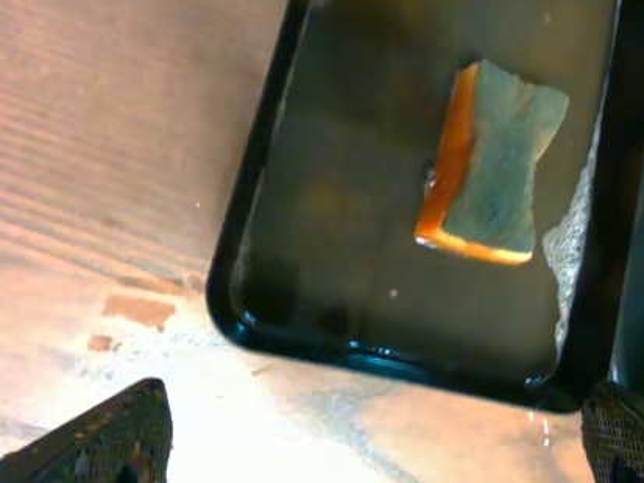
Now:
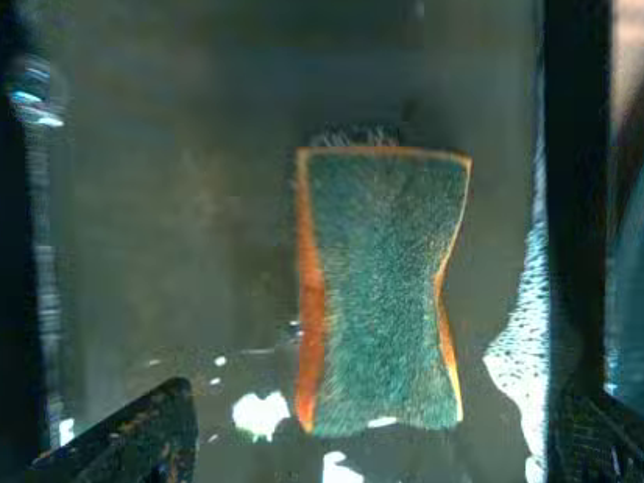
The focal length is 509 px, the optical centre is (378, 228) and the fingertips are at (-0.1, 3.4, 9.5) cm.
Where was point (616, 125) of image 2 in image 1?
out of view
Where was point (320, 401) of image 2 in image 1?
[453, 207]
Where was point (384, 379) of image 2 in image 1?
[494, 210]
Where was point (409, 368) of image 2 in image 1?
[509, 211]
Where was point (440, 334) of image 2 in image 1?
[530, 200]
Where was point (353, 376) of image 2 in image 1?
[477, 200]
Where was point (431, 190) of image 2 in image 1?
[545, 106]
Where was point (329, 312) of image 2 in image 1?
[474, 153]
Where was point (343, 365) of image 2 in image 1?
[474, 190]
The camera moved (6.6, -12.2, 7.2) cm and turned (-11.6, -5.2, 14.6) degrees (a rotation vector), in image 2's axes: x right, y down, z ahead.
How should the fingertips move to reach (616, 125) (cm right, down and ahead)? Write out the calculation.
Same point in image 1: out of view, so can't triangulate
Estimated depth ≈ 19.4 cm
Right of the camera = (x - centre x) · depth / focal length = (616 - 378) · 19.4 / 509 = 9.1 cm
Down from the camera = (y - centre y) · depth / focal length = (125 - 228) · 19.4 / 509 = -3.9 cm
Offset = (right, down, depth) - fingertips = (9.1, -3.9, 19.4) - (-0.1, 3.4, 9.5) = (9.2, -7.3, 9.9) cm
Is that point where the fingertips would close? no
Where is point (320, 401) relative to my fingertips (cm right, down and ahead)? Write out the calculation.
Same point in image 1: (453, 207)
Lens distortion: small
Without the rotation = (453, 207) rotated by (11.6, 5.2, -14.6) degrees = (482, 76)
Shift in y = 76 - 401 = -325 px
Pixels from centre = 76 - 228 = -152 px
Depth = (focal length · move down - pixels from centre · move ahead) / shift = (509 · (-12.2) - (-152) · 7.2) / (-325) = (-6209.8 - (-1094.4)) / (-325) = -5115.4 / (-325) = 15.7 cm
Right of the camera = (x - centre x) · depth / focal length = (320 - 378) · 15.7 / 509 = -1.8 cm
Down from the camera = (y - centre y) · depth / focal length = (401 - 228) · 15.7 / 509 = 5.3 cm
Offset = (right, down, depth) - fingertips = (-1.8, 5.3, 15.7) - (-0.1, 3.4, 9.5) = (-1.7, 1.9, 6.2) cm
Is that point where the fingertips would close? no
